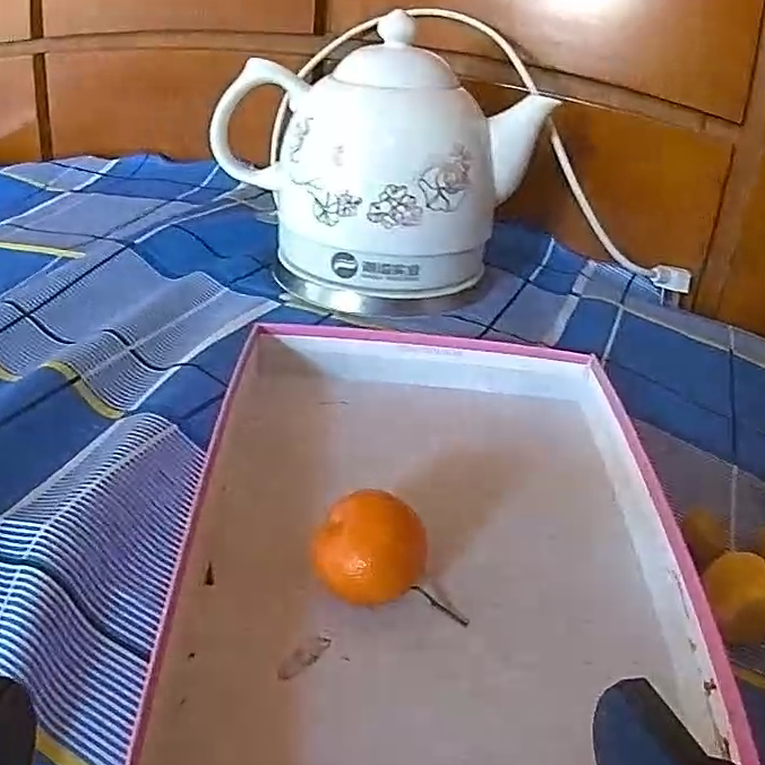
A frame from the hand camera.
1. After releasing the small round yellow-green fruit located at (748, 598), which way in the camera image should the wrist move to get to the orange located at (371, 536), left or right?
left
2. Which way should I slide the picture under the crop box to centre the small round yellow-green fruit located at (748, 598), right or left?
left
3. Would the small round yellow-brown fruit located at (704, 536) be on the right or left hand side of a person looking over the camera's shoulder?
right
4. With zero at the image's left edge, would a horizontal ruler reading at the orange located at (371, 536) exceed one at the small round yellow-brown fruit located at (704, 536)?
no
